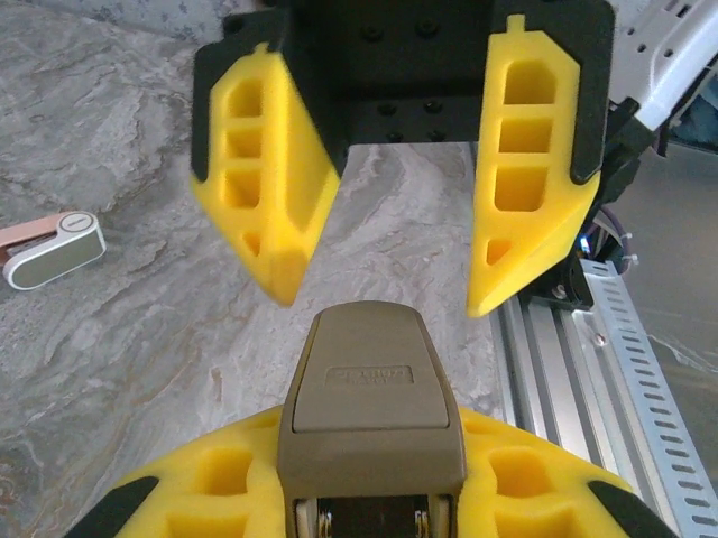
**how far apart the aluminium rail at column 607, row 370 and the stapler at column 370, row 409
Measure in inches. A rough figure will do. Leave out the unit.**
14

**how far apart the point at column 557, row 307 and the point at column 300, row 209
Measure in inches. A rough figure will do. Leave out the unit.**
13

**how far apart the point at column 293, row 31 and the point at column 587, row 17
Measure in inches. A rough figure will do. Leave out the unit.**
3

